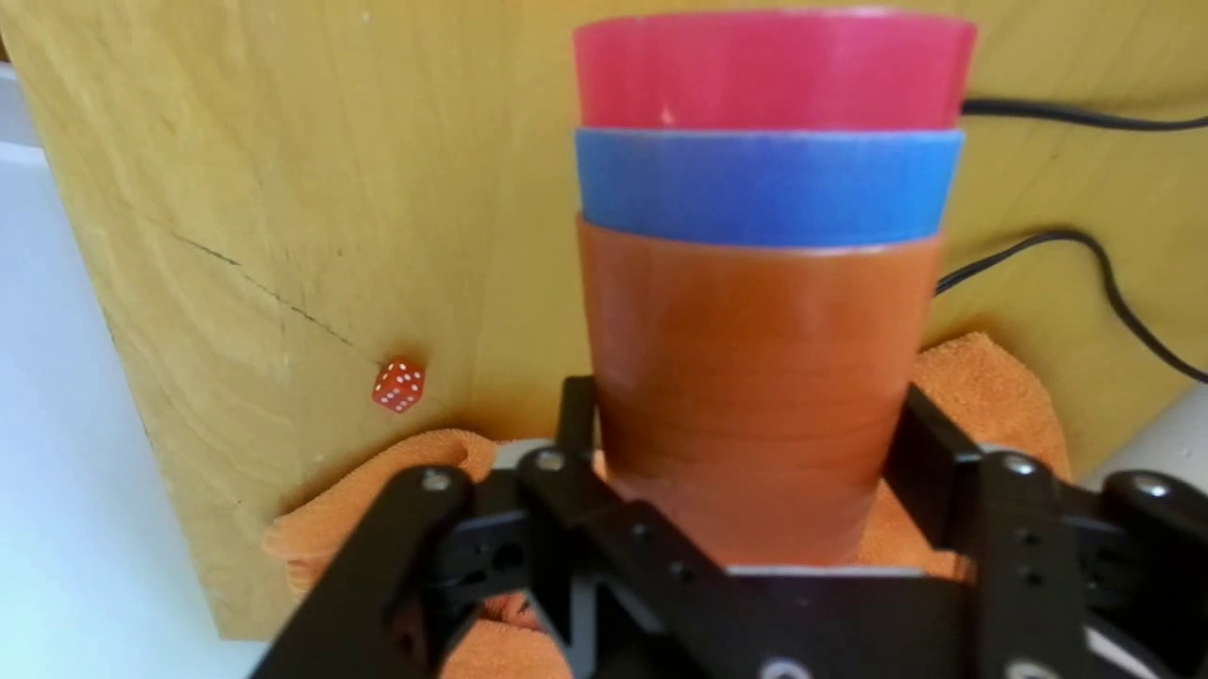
Before I do anything, I need to know how wide the blue cup at <761, 190> is. (Unit: mm) Answer in a sentence. -> A gripper closing on the blue cup at <761, 190> needs an opening of about 17 mm.
what length is the blue cup at <761, 190>
(Unit: mm) Answer in a sentence. -> A ruler laid along the blue cup at <761, 190> would read about 61 mm.
Please estimate how far the orange cup at <757, 338> lies from the blue cup at <761, 190>. (Unit: mm) Answer in a sentence. -> A string stretched from the orange cup at <757, 338> to the blue cup at <761, 190> would measure 25 mm.
At what distance from the camera does the orange cup at <757, 338> appear? (Unit: mm) Answer in a sentence. -> The orange cup at <757, 338> lies at roughly 114 mm from the camera.
Along the viewing direction, how far away is the blue cup at <761, 190>? (Unit: mm) Answer in a sentence. -> From the lens, the blue cup at <761, 190> is about 103 mm away.
